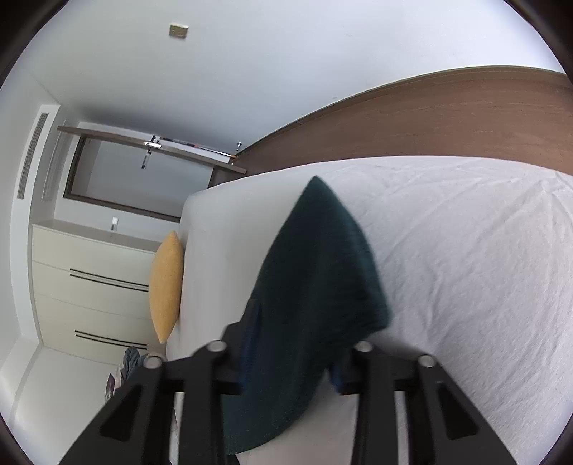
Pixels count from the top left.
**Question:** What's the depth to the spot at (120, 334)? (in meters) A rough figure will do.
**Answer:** Approximately 1.74m.

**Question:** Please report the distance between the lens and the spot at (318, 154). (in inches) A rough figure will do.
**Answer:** Approximately 48in.

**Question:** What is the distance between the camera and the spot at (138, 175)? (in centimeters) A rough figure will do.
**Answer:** Approximately 294cm.

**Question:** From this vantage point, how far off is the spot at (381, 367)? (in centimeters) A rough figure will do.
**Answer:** Approximately 6cm.

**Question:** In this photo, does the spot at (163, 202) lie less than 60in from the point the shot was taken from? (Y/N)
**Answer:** N.

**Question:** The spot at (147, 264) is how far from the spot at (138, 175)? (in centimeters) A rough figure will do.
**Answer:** Approximately 204cm.

